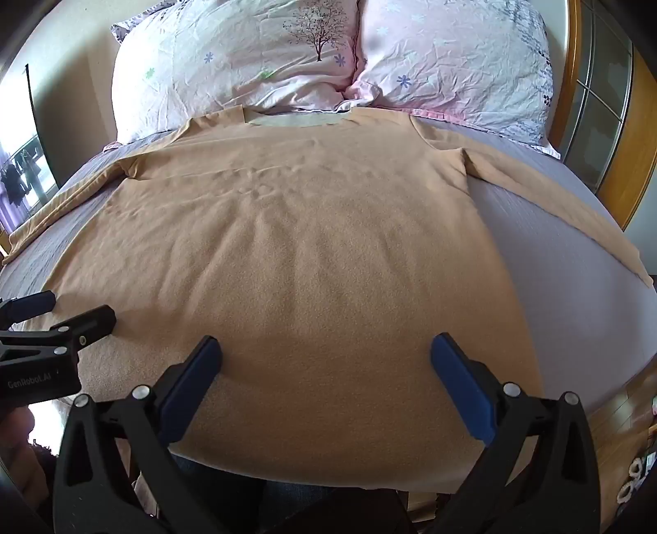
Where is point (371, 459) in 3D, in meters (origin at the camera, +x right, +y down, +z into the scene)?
(0.018, 0.077, 0.079)

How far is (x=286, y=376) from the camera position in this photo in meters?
0.104

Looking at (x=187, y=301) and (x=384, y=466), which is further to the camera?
(x=187, y=301)

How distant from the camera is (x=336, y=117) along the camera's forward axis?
346mm

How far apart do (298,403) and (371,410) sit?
3.1 cm

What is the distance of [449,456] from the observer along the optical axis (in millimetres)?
76

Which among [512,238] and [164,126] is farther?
[164,126]

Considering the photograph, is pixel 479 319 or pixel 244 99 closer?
pixel 479 319

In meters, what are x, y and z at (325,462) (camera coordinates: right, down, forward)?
(-0.001, 0.078, 0.079)

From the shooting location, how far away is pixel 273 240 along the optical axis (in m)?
0.159

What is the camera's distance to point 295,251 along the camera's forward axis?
0.502 feet

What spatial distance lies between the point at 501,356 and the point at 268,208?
17.9 cm

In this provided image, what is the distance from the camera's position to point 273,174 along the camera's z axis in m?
0.215

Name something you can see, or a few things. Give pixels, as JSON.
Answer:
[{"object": "wooden door", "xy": [641, 144]}]

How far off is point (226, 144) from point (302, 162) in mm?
119

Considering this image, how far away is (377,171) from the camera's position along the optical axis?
21.9 centimetres

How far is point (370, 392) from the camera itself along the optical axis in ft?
0.324

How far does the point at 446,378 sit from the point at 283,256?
4.35 inches
